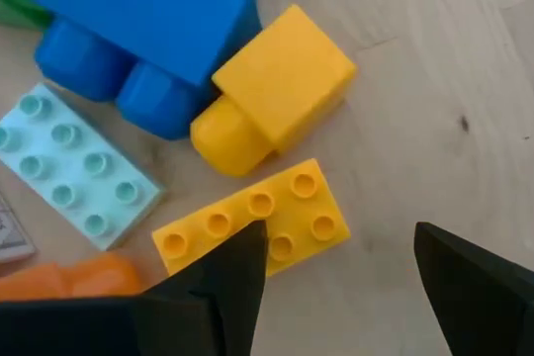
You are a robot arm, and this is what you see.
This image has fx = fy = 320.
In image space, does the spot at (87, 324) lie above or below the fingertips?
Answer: below
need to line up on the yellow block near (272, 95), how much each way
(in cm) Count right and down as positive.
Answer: [-2.3, -4.6]
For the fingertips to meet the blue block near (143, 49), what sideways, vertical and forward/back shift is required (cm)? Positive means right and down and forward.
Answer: [-6.3, -5.9, 1.1]
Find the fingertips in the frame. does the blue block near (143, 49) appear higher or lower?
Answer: higher
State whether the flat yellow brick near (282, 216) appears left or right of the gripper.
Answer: left
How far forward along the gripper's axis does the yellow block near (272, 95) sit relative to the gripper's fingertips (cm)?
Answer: 0.6
